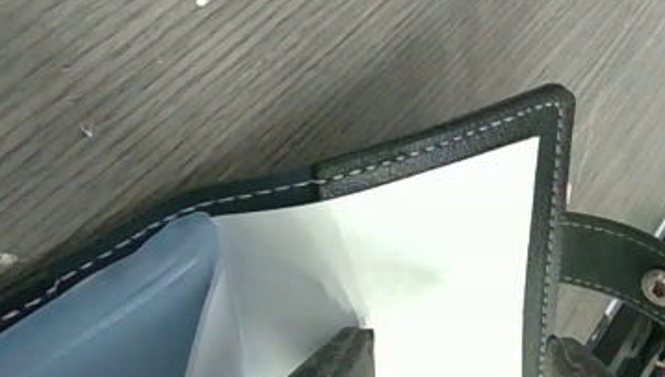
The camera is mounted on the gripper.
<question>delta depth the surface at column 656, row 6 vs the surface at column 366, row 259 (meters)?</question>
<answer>approx. 0.12 m</answer>
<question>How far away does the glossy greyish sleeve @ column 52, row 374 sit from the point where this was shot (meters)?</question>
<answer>approx. 0.11 m</answer>
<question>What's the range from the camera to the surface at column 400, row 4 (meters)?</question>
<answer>approx. 0.16 m</answer>
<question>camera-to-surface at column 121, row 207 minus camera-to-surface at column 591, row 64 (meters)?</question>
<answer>approx. -0.11 m</answer>
